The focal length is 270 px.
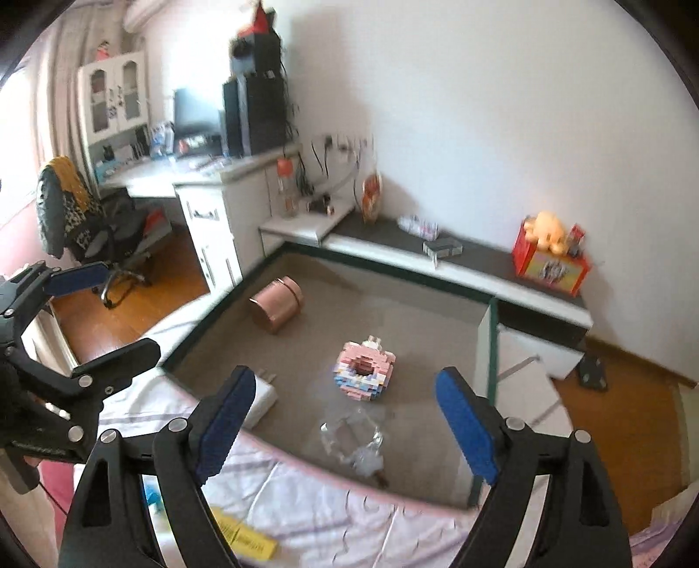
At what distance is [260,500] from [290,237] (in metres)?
0.98

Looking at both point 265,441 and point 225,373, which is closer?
point 265,441

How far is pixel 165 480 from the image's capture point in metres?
0.04

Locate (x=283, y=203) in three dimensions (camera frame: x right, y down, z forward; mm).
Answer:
(-261, -411, 1092)

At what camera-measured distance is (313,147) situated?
1121 millimetres

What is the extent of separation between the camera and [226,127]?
2.788 feet

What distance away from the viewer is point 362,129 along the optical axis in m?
0.99

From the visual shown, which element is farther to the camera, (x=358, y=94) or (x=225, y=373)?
(x=358, y=94)

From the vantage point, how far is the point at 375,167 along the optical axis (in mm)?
1090

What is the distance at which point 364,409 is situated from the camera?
230 millimetres

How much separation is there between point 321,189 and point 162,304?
110.0 centimetres

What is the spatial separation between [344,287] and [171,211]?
222.5 centimetres

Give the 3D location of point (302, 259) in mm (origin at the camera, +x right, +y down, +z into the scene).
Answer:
(-54, -52, 348)

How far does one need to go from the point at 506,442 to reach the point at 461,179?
1146 mm

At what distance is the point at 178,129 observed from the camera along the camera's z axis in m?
1.13

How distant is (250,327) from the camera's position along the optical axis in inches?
11.69

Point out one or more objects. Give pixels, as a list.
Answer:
- yellow pack [247,535]

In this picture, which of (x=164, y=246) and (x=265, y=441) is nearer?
(x=265, y=441)
